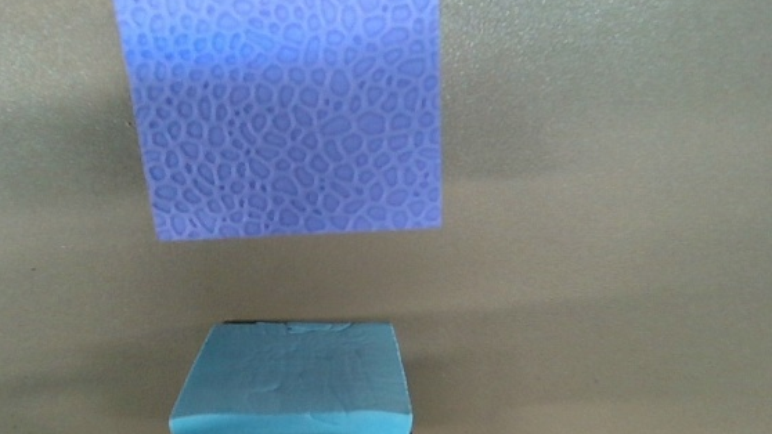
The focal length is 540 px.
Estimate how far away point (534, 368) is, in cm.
18.0
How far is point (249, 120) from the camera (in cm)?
9.8
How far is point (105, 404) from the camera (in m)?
0.194
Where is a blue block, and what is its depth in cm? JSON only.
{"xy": [291, 429], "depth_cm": 13.6}
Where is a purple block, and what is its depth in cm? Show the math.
Location: (288, 82)
Edges: (130, 85), (438, 82)
Size in pixels = √((438 − 130)² + (85 − 82)²) = 308 px
True size ≈ 5.6 cm
Distance from the camera = focal length × true size ÷ size in pixels = 540 × 5.6 ÷ 308 = 9.8 cm
